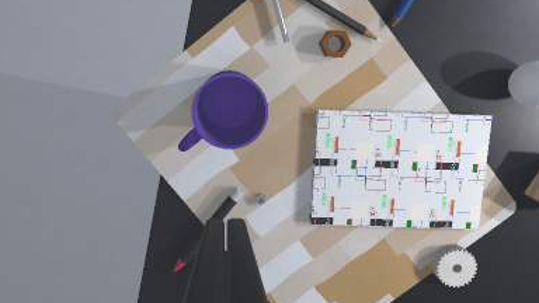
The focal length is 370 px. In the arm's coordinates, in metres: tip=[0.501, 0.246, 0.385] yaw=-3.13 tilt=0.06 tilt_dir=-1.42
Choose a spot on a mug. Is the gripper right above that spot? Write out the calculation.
Mug: at (226, 112)
Where the gripper would land: (227, 109)
Error right in the picture ~ -0.001 m
Error up in the picture ~ -0.005 m
Picture right, in the arm's axes = (cos(yaw), sin(yaw)) = (cos(-3.13), sin(-3.13)) = (-1.000, -0.012)
Picture up, in the arm's axes = (-sin(yaw), cos(yaw)) = (0.012, -1.000)
Move = error right * picture right + error up * picture up = -0.001 * (-1.000, -0.012) + (-0.005) * (0.012, -1.000) = (0.001, 0.005) m
New position = tip + move = (0.501, 0.246) + (0.001, 0.005) = (0.502, 0.251) m
Distance to move = sqrt(0.001**2 + 0.005**2) = 0.005 m
Lined up (within 0.02 m)? 0.005 < 0.02, so yes
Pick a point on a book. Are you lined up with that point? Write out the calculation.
Book: at (399, 169)
Where the gripper would land: (227, 109)
Error right in the picture ~ 0.221 m
Error up in the picture ~ -0.077 m
Picture right, in the arm's axes = (cos(yaw), sin(yaw)) = (cos(-3.13), sin(-3.13)) = (-1.000, -0.012)
Picture up, in the arm's axes = (-sin(yaw), cos(yaw)) = (0.012, -1.000)
Move = error right * picture right + error up * picture up = 0.221 * (-1.000, -0.012) + (-0.077) * (0.012, -1.000) = (-0.222, 0.074) m
New position = tip + move = (0.501, 0.246) + (-0.222, 0.074) = (0.279, 0.320) m
Distance to move = sqrt((-0.222)**2 + 0.074**2) = 0.234 m
Lined up (within 0.02 m)? 0.234 >= 0.02, so no
